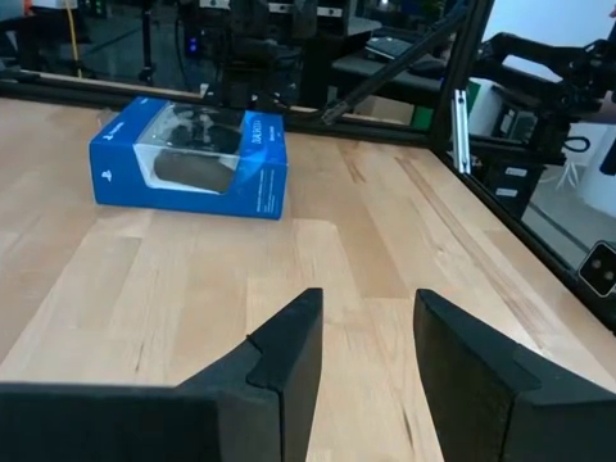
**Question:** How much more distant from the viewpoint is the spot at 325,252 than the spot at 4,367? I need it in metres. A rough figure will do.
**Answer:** 0.15 m

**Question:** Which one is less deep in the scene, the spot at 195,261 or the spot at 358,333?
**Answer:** The spot at 358,333

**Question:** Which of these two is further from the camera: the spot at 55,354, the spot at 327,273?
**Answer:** The spot at 327,273

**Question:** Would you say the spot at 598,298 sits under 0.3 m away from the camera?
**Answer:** Nope

